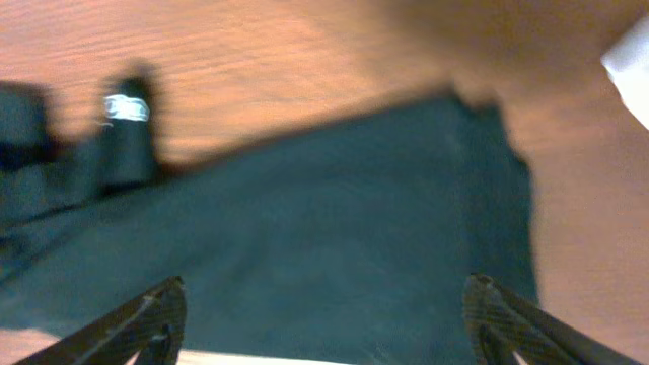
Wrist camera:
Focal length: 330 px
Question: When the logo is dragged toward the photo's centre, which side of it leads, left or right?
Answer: right

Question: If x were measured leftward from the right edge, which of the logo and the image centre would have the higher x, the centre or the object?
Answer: the object

